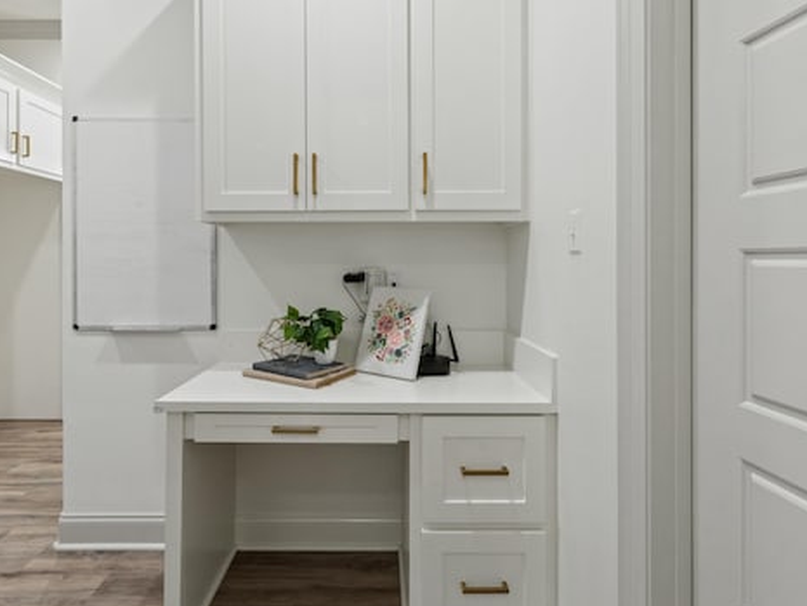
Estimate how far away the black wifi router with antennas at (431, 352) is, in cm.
233.0
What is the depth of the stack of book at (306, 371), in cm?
221.9
